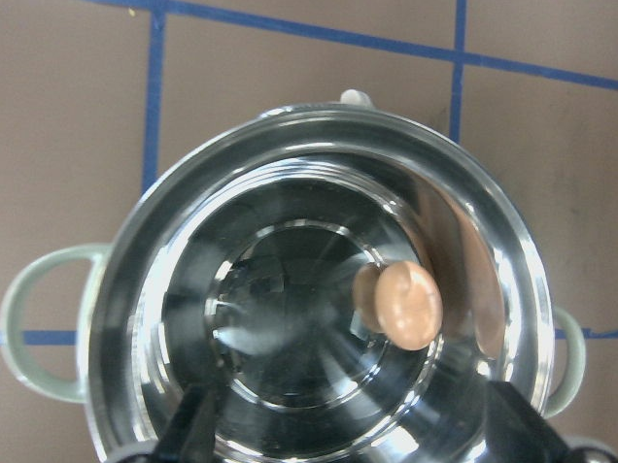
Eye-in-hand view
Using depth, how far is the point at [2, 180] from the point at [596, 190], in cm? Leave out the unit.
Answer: 45.9
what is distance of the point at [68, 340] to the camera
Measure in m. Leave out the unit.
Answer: 0.289
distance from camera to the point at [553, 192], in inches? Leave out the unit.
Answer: 15.1
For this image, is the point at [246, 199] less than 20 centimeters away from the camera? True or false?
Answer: false
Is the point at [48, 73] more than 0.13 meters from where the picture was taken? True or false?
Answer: true
